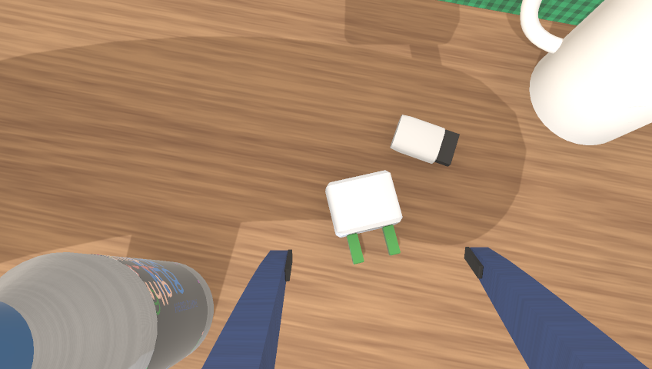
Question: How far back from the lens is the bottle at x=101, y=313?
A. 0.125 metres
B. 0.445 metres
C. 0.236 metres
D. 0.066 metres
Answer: A

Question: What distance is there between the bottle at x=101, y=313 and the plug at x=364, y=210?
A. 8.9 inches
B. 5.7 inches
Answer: B

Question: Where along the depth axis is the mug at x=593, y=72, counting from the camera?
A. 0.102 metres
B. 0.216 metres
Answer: B

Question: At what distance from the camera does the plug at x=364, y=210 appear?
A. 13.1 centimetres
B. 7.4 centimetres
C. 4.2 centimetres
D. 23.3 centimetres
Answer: D

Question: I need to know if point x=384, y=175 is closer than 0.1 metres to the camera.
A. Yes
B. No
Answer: B

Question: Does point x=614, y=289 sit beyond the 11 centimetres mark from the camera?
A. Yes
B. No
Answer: A

